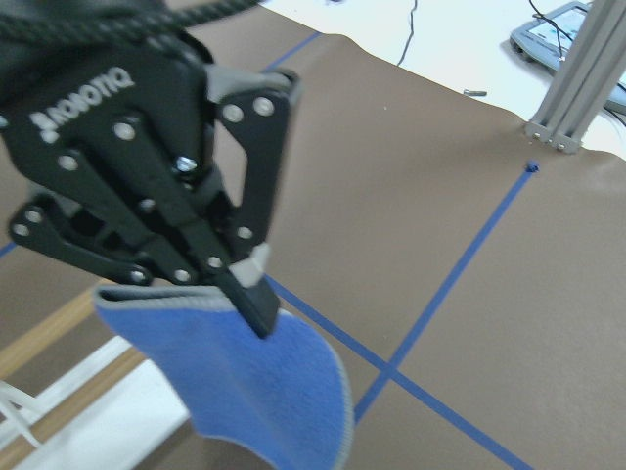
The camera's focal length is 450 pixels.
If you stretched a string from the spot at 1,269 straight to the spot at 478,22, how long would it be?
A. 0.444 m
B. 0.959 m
B
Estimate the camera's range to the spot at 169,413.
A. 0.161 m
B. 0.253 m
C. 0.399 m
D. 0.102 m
C
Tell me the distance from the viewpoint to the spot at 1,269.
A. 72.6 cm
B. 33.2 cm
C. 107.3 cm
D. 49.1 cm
D
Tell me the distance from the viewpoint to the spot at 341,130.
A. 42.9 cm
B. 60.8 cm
B
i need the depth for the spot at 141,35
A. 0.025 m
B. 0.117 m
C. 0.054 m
B
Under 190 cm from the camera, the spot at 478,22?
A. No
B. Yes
B
